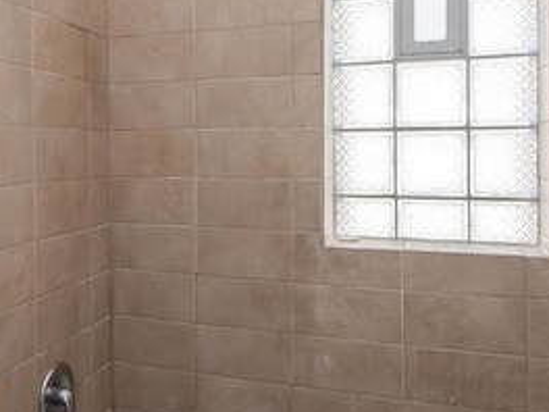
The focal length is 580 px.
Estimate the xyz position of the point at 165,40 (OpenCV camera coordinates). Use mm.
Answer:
(-360, -541, 1814)

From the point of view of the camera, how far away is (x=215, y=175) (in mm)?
1827

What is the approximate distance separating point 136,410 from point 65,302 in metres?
0.53

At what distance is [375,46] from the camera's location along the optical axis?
1.86m

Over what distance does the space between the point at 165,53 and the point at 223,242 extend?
64cm

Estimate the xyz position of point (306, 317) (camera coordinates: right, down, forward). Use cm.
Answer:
(9, 33, 182)

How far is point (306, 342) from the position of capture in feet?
6.00

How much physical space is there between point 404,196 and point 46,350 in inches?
46.0

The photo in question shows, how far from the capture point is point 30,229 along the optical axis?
1503 millimetres

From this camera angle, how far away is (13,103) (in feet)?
4.63

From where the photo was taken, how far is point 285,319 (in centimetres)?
184

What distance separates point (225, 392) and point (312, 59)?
1.08 metres

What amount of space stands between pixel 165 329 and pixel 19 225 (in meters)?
0.66

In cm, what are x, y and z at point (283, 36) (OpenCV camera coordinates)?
(2, -52, 174)

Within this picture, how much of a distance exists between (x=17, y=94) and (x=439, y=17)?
1.27 meters

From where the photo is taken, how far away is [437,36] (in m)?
1.81

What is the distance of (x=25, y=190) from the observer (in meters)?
1.48

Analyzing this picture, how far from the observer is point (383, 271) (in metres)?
1.75
